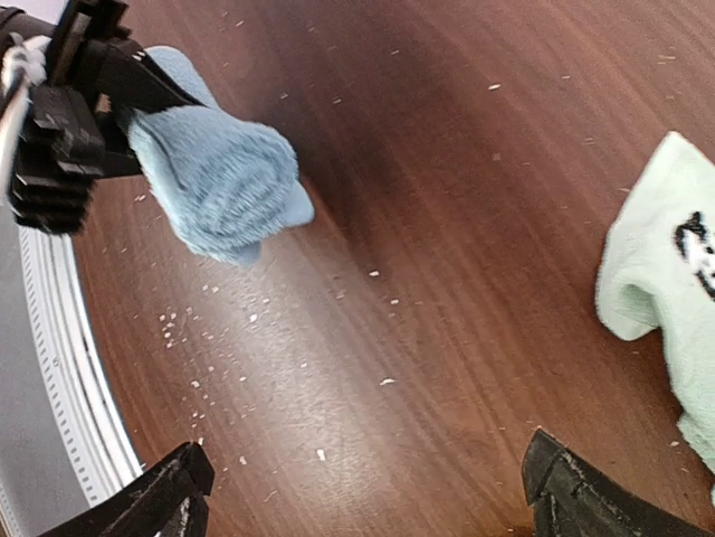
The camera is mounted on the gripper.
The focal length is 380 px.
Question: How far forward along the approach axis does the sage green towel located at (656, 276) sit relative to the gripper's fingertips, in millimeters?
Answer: 70 mm more.

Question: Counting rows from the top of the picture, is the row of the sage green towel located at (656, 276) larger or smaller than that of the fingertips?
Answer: The row number is smaller for the sage green towel located at (656, 276).

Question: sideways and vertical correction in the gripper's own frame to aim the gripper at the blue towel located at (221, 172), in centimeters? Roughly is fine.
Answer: It's 6 cm to the left and 7 cm up.

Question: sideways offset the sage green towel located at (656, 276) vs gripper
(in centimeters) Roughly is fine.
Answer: 14 cm to the right, approximately.

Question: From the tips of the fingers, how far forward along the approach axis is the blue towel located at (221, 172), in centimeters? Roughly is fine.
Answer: 7 cm or so.

